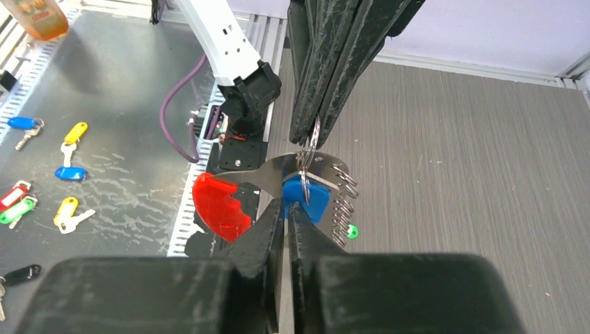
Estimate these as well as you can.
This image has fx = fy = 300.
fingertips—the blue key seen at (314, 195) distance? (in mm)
Close to 19 mm.
